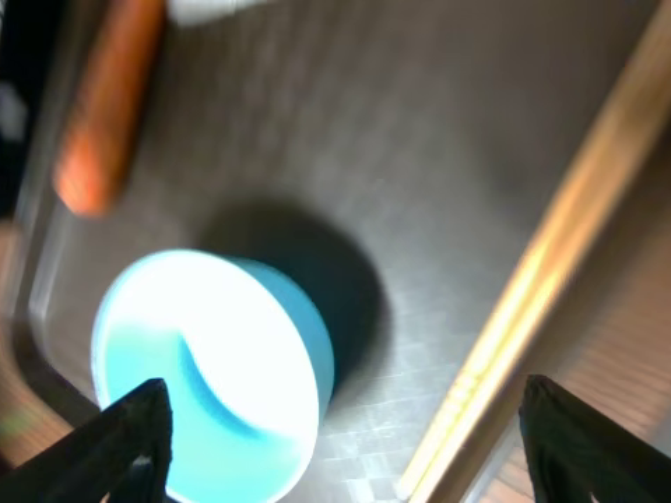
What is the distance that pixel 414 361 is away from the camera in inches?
8.15

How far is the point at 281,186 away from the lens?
221mm

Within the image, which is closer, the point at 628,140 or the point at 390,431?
the point at 628,140

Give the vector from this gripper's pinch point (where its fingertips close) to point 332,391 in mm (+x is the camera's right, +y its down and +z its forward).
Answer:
(-5, 34, 128)

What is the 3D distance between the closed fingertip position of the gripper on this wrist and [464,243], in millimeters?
116

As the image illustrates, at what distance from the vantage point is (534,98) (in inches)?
6.85

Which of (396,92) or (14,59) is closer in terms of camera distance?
(396,92)

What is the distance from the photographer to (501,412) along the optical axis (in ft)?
0.630

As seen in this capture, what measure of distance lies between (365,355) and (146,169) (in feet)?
0.509

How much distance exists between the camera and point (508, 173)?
181 mm

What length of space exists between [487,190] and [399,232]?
1.64 inches

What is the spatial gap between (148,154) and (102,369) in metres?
0.114

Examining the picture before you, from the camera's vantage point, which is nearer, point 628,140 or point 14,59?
point 628,140

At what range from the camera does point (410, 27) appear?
0.619ft

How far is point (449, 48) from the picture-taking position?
18.3 cm

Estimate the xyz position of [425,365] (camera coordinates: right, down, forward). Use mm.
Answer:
(41, 52, 205)

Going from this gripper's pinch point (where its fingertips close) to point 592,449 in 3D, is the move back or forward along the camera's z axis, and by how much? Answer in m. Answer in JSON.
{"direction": "back", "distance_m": 0.022}

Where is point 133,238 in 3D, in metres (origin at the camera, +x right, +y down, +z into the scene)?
(-0.114, -0.008, 0.261)

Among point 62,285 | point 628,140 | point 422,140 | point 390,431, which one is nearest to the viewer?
point 628,140

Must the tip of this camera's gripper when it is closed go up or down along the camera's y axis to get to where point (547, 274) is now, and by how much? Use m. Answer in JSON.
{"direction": "up", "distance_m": 0.025}

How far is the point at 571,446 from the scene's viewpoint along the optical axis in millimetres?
78

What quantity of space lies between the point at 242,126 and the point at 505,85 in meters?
0.123

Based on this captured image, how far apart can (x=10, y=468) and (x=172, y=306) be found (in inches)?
8.61

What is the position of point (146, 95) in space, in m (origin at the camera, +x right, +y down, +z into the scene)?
(-0.101, -0.083, 0.245)

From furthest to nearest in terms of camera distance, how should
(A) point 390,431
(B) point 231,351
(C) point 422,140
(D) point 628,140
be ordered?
1. (B) point 231,351
2. (A) point 390,431
3. (C) point 422,140
4. (D) point 628,140

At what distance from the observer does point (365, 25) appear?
19.5 centimetres

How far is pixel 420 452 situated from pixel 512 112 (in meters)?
0.155
